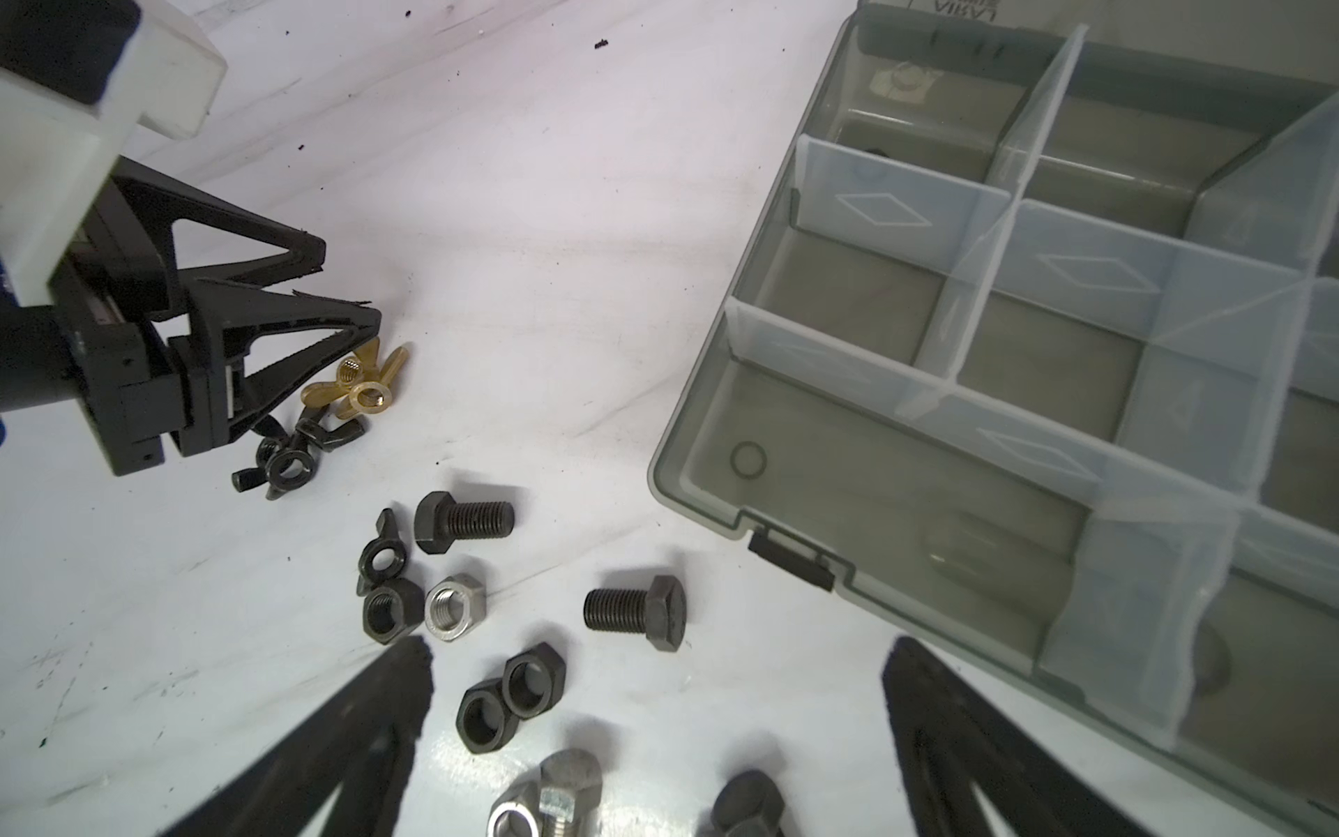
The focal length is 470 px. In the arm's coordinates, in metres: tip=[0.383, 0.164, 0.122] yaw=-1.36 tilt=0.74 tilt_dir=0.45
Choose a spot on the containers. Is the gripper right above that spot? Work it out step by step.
Containers: at (833, 464)
Going straight down, the gripper lands at: (712, 599)
Gap right in the image ≈ 0.053 m
Gap up in the image ≈ 0.052 m
Image right, in the arm's axes = (cos(yaw), sin(yaw)) = (cos(-1.36), sin(-1.36)) = (0.209, -0.978)
Image up, in the arm's axes = (-sin(yaw), cos(yaw)) = (0.978, 0.209)
Move = gap right * image right + gap up * image up = 0.053 * (0.209, -0.978) + 0.052 * (0.978, 0.209) = (0.062, -0.041) m
Target = tip + move = (0.383, 0.164) + (0.062, -0.041) = (0.445, 0.123) m
Length of the move = sqrt(0.062^2 + (-0.041)^2) = 0.074 m
Lined up (within 0.02 m)? 0.074 >= 0.02, so no
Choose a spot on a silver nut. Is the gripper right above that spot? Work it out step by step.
Silver nut: at (452, 605)
Going straight down, the gripper lands at: (712, 599)
Gap right in the image ≈ -0.122 m
Gap up in the image ≈ -0.008 m
Image right, in the arm's axes = (cos(yaw), sin(yaw)) = (cos(-1.36), sin(-1.36)) = (0.209, -0.978)
Image up, in the arm's axes = (-sin(yaw), cos(yaw)) = (0.978, 0.209)
Move = gap right * image right + gap up * image up = -0.122 * (0.209, -0.978) + (-0.008) * (0.978, 0.209) = (-0.033, 0.118) m
Target = tip + move = (0.383, 0.164) + (-0.033, 0.118) = (0.350, 0.282) m
Length of the move = sqrt((-0.033)^2 + 0.118^2) = 0.123 m
Lined up (within 0.02 m)? 0.123 >= 0.02, so no
